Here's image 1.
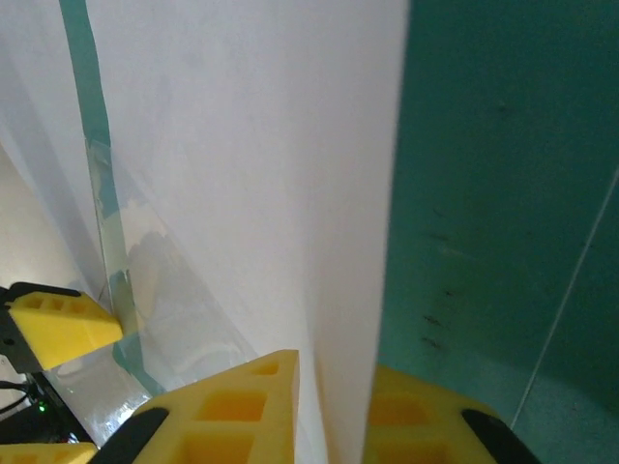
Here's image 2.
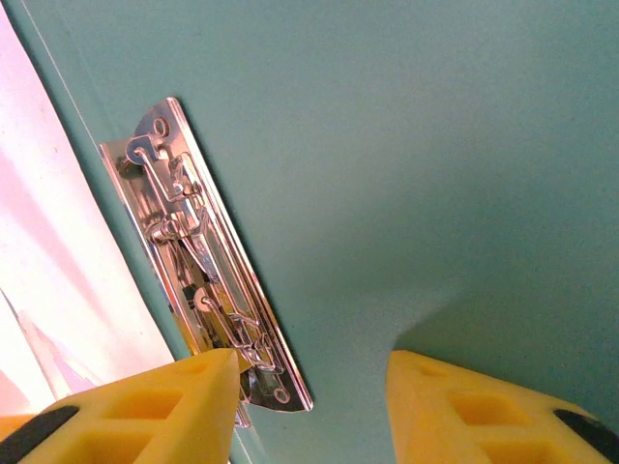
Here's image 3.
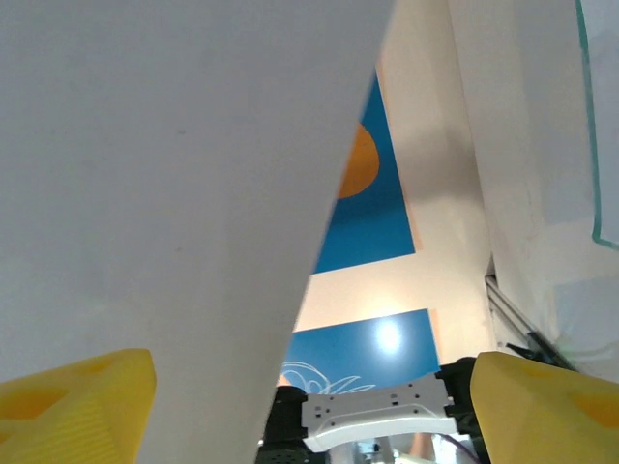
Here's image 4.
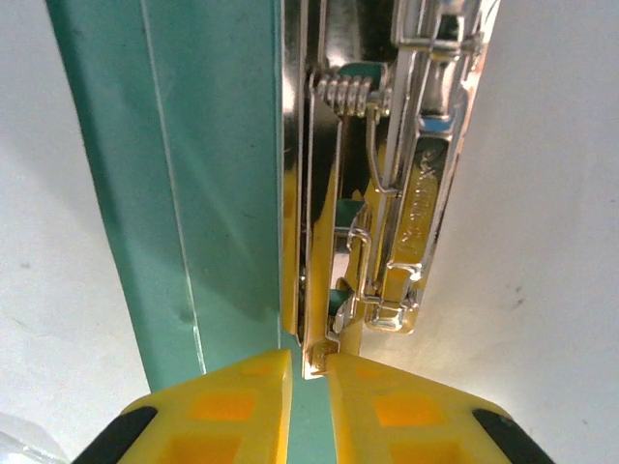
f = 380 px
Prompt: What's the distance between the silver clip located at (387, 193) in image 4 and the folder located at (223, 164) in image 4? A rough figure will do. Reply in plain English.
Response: 3 centimetres or so.

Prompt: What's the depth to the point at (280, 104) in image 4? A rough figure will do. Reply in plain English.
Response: About 6 centimetres from the camera.

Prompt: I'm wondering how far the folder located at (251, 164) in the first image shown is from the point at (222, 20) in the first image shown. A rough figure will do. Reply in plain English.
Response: Approximately 5 centimetres.

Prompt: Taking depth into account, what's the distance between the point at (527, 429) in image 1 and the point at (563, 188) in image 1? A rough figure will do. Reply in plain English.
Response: My estimate is 6 centimetres.

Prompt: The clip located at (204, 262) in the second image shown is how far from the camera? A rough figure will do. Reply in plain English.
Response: 11 centimetres from the camera.

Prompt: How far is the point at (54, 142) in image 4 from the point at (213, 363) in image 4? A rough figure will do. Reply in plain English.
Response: Approximately 6 centimetres.

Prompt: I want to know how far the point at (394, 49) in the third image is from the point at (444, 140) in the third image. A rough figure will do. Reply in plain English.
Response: Approximately 19 centimetres.

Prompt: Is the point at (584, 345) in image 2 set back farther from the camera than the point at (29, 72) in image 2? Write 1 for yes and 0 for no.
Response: 0

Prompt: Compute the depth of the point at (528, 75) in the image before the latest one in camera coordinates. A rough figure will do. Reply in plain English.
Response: Roughly 40 centimetres.

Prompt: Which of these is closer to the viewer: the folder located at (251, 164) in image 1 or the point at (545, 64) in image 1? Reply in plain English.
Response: The point at (545, 64) in image 1, by the look of it.

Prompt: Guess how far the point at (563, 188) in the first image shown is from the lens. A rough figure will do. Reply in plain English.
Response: It's 7 centimetres away.

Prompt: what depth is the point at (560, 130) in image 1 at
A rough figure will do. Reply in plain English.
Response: It's 7 centimetres away.

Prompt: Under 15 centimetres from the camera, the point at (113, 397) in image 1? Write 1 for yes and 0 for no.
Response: 0

